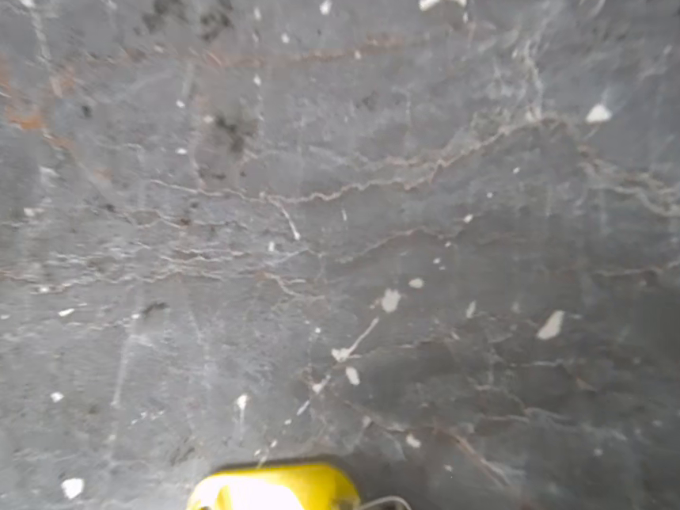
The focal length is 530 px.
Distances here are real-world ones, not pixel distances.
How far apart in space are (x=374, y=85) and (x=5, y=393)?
5.84 inches

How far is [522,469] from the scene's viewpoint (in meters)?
0.125

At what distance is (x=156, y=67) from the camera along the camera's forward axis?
0.165m

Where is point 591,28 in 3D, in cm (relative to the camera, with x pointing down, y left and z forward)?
(-4.6, -5.5, 13.7)

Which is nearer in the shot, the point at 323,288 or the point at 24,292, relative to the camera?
the point at 323,288

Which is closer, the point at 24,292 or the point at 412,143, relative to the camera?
the point at 412,143

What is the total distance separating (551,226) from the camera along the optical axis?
0.434 feet

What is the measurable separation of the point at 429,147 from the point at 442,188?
0.010m

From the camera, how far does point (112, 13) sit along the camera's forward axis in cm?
17.2

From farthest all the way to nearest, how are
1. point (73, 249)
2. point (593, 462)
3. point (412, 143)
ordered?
point (73, 249) > point (412, 143) > point (593, 462)

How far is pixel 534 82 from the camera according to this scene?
13.8cm

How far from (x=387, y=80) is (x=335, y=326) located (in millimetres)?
61

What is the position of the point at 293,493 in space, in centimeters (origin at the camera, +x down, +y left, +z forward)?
(5.8, 1.3, 13.1)

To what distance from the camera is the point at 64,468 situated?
15.4cm

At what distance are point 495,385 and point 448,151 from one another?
55 millimetres

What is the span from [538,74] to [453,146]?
0.023 m

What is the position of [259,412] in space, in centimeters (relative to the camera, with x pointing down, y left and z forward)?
(4.1, 2.3, 14.2)

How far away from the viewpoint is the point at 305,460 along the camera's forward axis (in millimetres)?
137

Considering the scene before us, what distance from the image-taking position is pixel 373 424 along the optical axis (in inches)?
5.30

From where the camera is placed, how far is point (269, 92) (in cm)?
15.4

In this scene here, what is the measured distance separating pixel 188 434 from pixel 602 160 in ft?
0.405

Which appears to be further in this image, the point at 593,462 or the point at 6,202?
the point at 6,202

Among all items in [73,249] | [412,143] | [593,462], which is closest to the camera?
[593,462]
